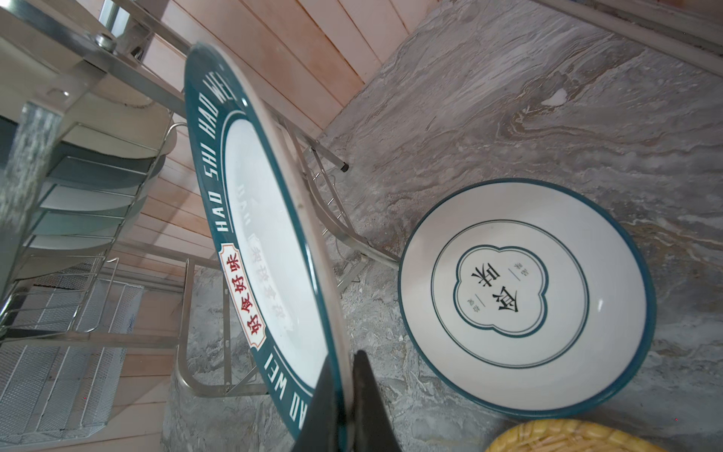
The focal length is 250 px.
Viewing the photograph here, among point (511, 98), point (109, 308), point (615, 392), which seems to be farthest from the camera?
point (109, 308)

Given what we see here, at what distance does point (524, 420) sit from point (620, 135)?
0.248 metres

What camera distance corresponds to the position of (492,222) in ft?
0.881

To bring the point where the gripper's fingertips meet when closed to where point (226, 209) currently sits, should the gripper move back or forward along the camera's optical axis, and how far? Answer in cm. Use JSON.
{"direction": "forward", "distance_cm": 10.6}

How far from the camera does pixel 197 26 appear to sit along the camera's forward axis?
43.8cm

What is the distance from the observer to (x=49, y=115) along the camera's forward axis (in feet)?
0.400

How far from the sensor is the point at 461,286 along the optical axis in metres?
0.274

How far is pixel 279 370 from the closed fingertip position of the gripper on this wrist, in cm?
10.1

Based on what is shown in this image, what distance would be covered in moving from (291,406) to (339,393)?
115 millimetres

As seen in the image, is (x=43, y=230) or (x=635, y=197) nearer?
(x=43, y=230)

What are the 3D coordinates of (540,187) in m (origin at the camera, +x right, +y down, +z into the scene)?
(0.185, -0.030, 0.236)

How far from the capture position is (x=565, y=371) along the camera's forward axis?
0.643ft

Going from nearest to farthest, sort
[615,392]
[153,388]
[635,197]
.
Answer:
[615,392] < [635,197] < [153,388]

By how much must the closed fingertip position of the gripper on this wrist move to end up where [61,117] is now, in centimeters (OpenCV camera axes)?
(-13.8, -9.9, 3.0)

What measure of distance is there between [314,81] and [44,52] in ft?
1.450

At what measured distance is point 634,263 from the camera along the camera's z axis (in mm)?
183

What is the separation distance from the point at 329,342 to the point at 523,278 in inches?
9.65

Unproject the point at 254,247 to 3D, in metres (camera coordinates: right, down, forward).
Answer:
(-0.067, 0.018, 0.190)

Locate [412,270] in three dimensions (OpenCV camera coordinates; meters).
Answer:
(0.082, 0.055, 0.305)

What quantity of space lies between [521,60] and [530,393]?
1.139 feet

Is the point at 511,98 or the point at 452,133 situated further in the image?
the point at 452,133

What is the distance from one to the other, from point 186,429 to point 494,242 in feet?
2.461

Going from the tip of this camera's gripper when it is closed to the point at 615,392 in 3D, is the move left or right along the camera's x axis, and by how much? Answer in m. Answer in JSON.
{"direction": "right", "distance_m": 0.184}

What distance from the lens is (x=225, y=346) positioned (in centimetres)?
42.0

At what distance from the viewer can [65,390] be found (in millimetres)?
568

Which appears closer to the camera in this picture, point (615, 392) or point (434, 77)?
point (615, 392)

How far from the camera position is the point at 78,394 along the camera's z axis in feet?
1.895
